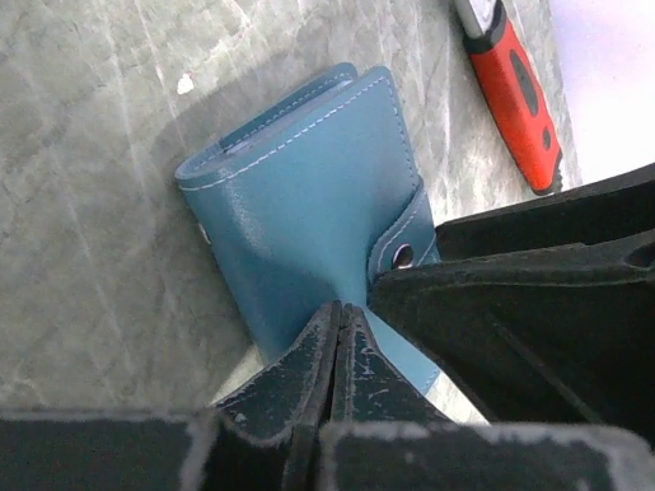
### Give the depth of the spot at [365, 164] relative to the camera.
Roughly 154 millimeters

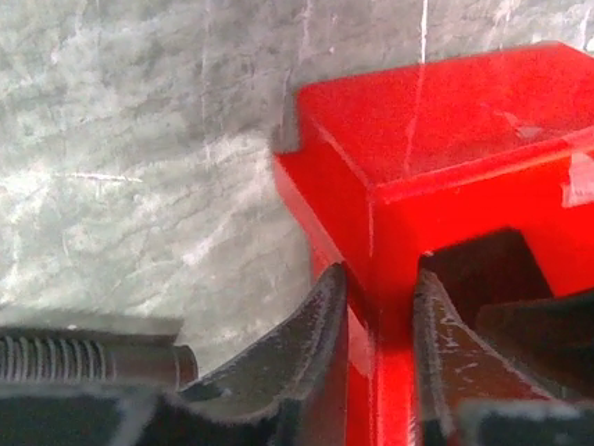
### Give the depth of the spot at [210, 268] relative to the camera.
Roughly 207 millimeters

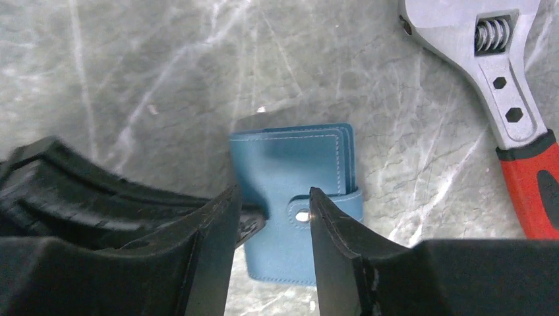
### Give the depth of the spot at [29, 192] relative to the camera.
Roughly 102 millimeters

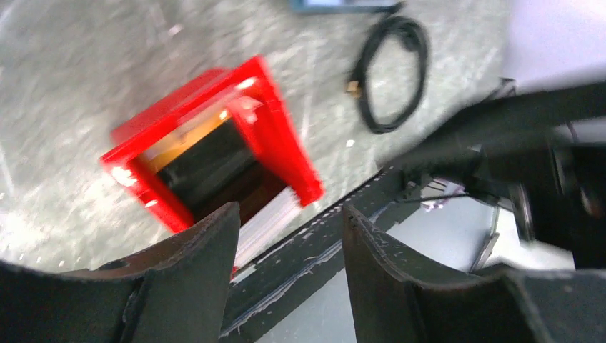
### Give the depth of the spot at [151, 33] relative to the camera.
Roughly 235 millimeters

